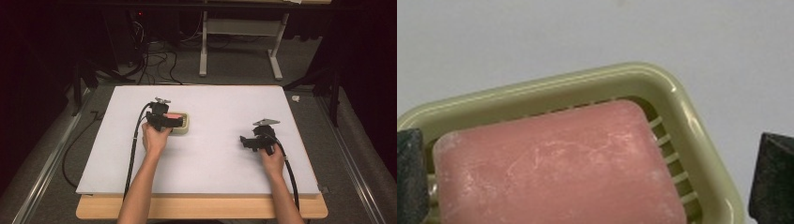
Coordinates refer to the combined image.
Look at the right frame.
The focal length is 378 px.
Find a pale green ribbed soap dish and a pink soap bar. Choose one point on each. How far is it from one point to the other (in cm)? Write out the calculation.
Pale green ribbed soap dish: pixel (711, 179), depth ≈ 14.0 cm
Pink soap bar: pixel (557, 190), depth ≈ 12.0 cm
Difference across the image ≈ 5.8 cm
Depth difference = 14.0 − 12.0 = 2.0 cm
Distance = √(difference across the image² + depth difference²) = √(5.8² + 2.0²) = 6.1 cm
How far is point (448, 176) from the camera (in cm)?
12.1
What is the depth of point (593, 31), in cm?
21.2
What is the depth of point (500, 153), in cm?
12.3
